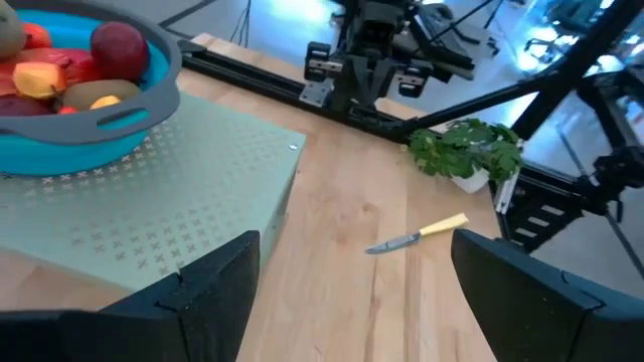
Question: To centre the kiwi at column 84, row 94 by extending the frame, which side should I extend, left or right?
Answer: left

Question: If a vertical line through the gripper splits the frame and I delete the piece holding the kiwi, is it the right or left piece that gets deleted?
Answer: left

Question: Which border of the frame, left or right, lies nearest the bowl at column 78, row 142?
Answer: left

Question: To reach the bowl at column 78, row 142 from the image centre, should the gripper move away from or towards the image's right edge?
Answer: away from

